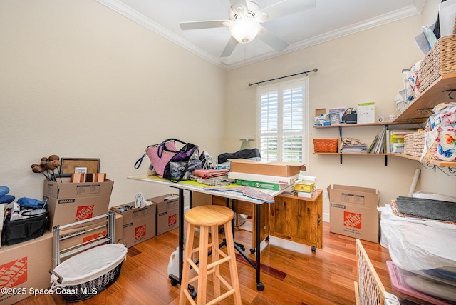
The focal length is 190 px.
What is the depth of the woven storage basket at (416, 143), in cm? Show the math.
Opposite edges: (418, 130), (418, 157)
Physical size ≈ 18.5 cm
Apparent size = 157 - 130 = 27 px
Distance = focal length * physical size / apparent size = 190 * 18.5 / 27 = 130.2 cm
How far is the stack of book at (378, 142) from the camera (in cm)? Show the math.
Opposite edges: (383, 128), (383, 153)
Physical size ≈ 32.4 cm
Apparent size = 153 - 128 = 25 px
Distance = focal length * physical size / apparent size = 190 * 32.4 / 25 = 246.2 cm
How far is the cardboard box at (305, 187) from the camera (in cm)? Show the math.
Opposite edges: (294, 186), (315, 187)
Physical size ≈ 19.9 cm
Apparent size = sqrt((315 - 294)^2 + (187 - 186)^2) = 21 px
Distance = focal length * physical size / apparent size = 190 * 19.9 / 21 = 180.0 cm
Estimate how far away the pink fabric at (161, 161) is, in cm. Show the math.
Opposite edges: (154, 144), (163, 177)
Physical size ≈ 29.7 cm
Apparent size = sqrt((163 - 154)^2 + (177 - 144)^2) = 34 px
Distance = focal length * physical size / apparent size = 190 * 29.7 / 34 = 166.0 cm
